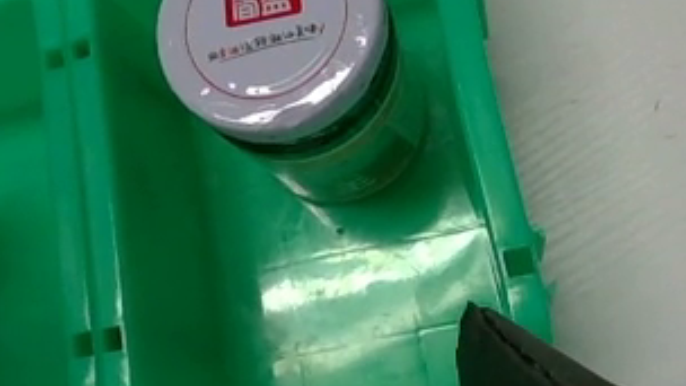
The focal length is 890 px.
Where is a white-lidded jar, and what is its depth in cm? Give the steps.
Position in the image: (274, 25)
Endpoints: (185, 105), (392, 22)
Apparent size = √((392 - 185)² + (105 - 22)²) = 223 px
Actual size ≈ 5.7 cm
Depth = focal length × actual size / apparent size = 890 × 5.7 / 223 = 22.7 cm
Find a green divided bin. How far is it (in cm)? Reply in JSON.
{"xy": [220, 351], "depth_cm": 30.9}
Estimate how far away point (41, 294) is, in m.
0.342
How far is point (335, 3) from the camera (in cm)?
22.3
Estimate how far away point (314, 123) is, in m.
0.226
